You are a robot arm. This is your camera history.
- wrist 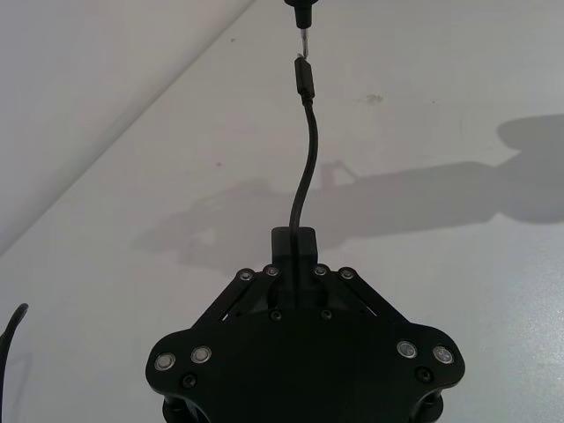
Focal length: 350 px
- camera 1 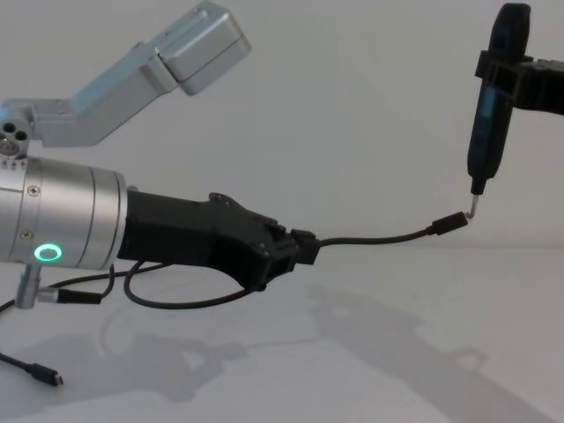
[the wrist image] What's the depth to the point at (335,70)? Estimated at 46.6 cm.
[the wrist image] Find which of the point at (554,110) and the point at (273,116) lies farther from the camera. It's the point at (273,116).
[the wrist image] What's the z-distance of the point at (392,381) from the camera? The camera is 9.2 cm from the point at (392,381).
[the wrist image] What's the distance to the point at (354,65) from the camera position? About 46.5 cm from the camera.
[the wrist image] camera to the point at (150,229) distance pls Close to 36.4 cm.
